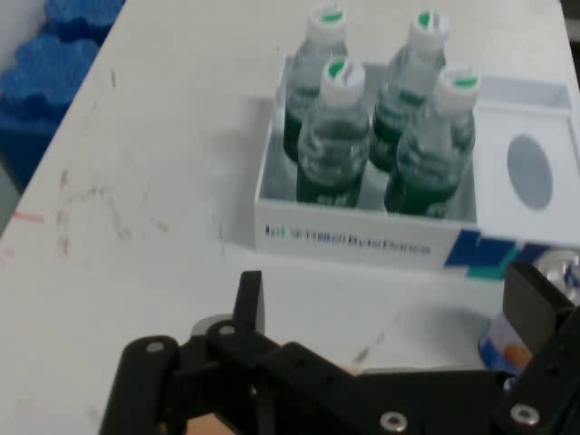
> How far is the point at (30, 215) beyond the point at (443, 31) as seen from the camera? (Unit: m) Round it. Answer in JSON.
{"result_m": 0.12}
> How far is the point at (352, 401) from me, looking through this camera? (Unit: m) Round it. Answer in JSON.
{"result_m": 0.10}
> Between the point at (127, 371) and the point at (448, 147), which is nearer the lens? Answer in JSON.
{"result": "point at (127, 371)"}
> Is it more than 0.2 m from the camera to the point at (439, 397)? Answer in JSON.
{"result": false}
> How far would I have to move to get from the point at (448, 147) to the point at (352, 401) in a straight line? (Unit: m) Round it. Answer in JSON.
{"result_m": 0.36}
> Find the depth of the point at (105, 228). (Unit: m) Round it. Answer in JSON.
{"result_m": 0.54}
